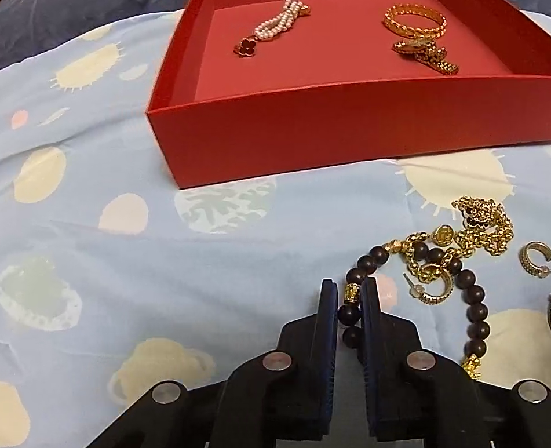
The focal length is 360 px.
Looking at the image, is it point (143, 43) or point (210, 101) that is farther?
point (143, 43)

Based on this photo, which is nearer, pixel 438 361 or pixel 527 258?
pixel 438 361

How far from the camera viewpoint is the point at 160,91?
0.523ft

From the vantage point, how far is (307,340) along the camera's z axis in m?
0.09

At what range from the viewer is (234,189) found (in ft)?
0.57

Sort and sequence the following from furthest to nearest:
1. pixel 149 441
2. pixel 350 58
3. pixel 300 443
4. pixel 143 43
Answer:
pixel 143 43, pixel 350 58, pixel 300 443, pixel 149 441

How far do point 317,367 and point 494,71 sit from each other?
252 millimetres

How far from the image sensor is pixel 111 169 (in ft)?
0.64

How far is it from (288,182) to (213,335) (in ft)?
0.26

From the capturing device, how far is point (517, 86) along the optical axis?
0.14 m

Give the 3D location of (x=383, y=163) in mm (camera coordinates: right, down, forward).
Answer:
(54, -31, 174)

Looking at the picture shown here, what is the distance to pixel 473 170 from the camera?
0.547 feet

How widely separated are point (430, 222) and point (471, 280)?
0.03 m

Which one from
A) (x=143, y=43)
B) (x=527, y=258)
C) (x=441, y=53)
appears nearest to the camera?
(x=527, y=258)

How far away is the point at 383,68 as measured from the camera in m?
0.23

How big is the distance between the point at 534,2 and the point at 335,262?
0.92m

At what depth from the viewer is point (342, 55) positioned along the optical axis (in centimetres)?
24.0

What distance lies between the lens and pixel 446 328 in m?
0.12

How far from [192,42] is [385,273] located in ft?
0.65

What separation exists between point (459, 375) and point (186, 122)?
0.441 ft

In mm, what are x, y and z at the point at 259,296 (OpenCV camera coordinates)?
(-7, 29, 143)

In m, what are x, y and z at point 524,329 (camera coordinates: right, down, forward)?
(0.099, 0.046, 0.117)
